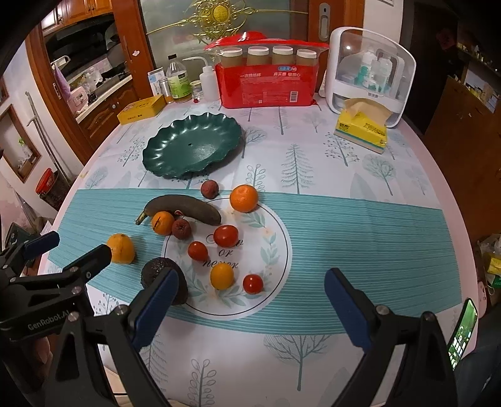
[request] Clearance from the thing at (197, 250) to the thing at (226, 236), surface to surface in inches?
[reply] Around 0.6 inches
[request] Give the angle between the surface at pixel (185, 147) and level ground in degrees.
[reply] Around 0°
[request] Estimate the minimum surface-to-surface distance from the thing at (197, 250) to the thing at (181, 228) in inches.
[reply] Around 0.8 inches
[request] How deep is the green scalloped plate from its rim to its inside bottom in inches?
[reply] Around 0.7 inches
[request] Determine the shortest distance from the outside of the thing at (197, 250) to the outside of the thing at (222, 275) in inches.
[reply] Around 1.0 inches
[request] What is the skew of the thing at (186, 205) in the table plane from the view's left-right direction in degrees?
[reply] Around 1°
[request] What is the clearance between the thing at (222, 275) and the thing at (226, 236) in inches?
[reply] Around 1.1 inches
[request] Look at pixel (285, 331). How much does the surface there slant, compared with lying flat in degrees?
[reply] Around 0°
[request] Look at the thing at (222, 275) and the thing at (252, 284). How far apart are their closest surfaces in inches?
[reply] Around 0.6 inches
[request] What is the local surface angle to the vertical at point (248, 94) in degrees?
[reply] Around 10°
